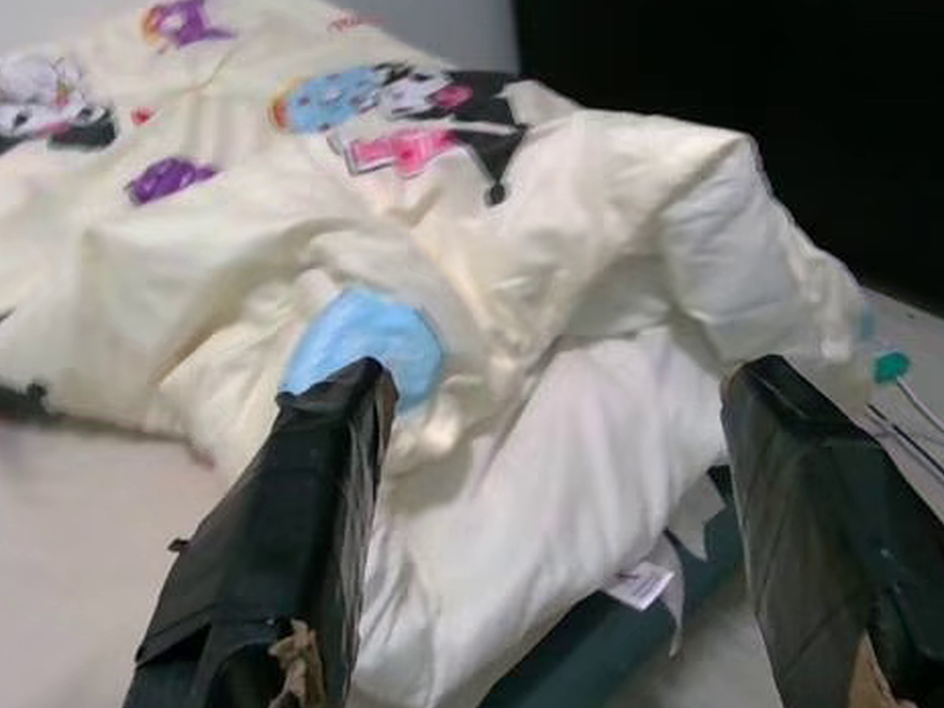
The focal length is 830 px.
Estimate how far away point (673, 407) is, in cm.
57.1
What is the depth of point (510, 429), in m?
0.522
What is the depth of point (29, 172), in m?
0.791
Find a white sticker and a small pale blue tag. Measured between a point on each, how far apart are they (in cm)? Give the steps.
White sticker: at (639, 586), depth ≈ 52.5 cm
Small pale blue tag: at (361, 323), depth ≈ 45.3 cm
Offset in the image plane ≈ 23.8 cm
Depth offset = 52.5 - 45.3 = 7.2 cm
Total distance = sqrt(offset in the image plane^2 + depth offset^2) = sqrt(23.8^2 + 7.2^2) = 24.9 cm
